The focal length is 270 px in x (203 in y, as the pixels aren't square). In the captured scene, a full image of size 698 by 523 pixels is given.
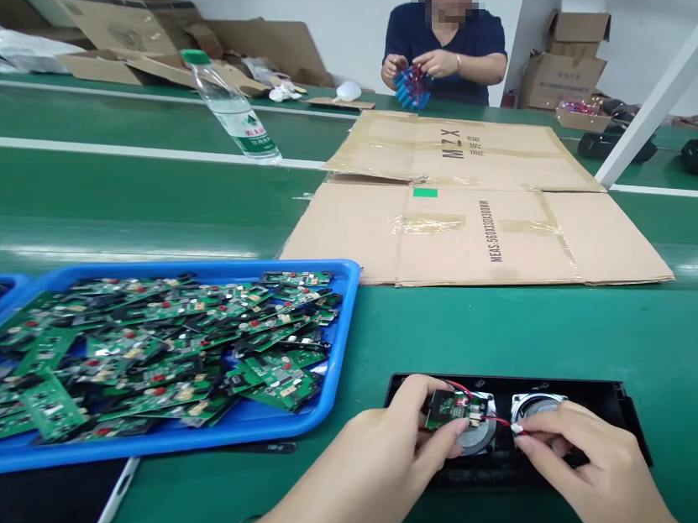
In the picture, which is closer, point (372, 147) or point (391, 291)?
point (391, 291)

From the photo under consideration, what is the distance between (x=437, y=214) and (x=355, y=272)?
0.224m

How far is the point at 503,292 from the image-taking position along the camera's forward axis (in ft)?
1.130

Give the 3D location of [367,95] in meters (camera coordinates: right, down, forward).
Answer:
(0.077, -0.927, 1.224)

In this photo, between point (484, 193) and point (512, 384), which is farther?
point (484, 193)

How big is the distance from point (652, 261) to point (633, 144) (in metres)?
0.353

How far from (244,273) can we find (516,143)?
31.19 inches

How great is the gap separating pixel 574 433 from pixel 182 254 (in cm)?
58.2

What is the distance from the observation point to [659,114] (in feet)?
1.018

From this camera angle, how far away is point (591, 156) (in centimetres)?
57.0

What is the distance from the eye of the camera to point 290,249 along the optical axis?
0.495 m

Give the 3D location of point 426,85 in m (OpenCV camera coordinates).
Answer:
(0.238, -0.793, 0.898)

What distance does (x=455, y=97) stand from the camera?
3.745 ft

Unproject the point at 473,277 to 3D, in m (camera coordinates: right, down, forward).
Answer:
(0.172, 0.032, 0.370)

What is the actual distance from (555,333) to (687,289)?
302mm

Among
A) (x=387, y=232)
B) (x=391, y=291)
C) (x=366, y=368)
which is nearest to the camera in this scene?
(x=366, y=368)

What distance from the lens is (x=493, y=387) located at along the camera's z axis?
0.264m

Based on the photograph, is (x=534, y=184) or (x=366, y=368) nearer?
(x=366, y=368)

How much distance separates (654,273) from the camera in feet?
0.919

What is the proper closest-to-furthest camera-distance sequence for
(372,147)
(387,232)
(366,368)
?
(366,368)
(387,232)
(372,147)

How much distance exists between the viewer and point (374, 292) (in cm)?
40.5

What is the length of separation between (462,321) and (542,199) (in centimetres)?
41.4

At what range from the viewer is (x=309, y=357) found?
344 millimetres
